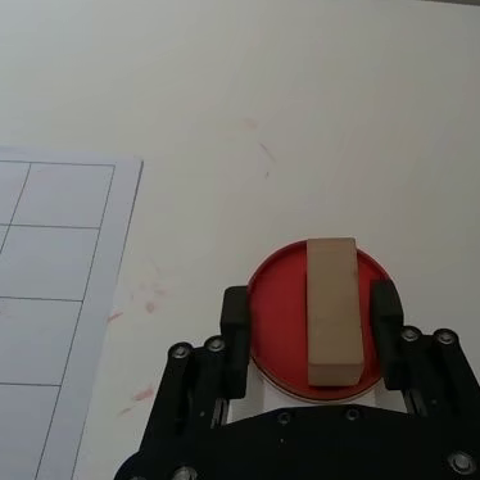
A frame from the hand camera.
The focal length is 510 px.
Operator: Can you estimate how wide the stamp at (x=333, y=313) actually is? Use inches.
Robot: The stamp at (x=333, y=313): about 0.7 in.
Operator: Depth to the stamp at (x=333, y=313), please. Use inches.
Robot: Around 6.9 in.
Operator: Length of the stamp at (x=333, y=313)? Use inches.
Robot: About 2.1 in.
